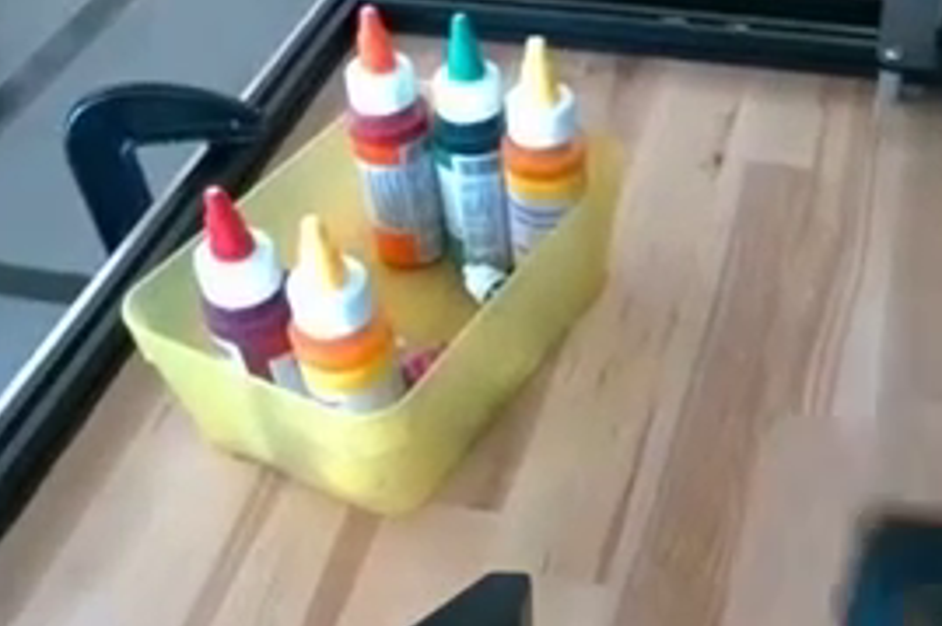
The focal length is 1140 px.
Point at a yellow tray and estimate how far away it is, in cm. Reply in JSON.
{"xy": [379, 459], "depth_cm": 40.8}
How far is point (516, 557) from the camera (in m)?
0.425
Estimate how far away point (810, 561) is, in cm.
42.1
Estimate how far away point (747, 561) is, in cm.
42.2
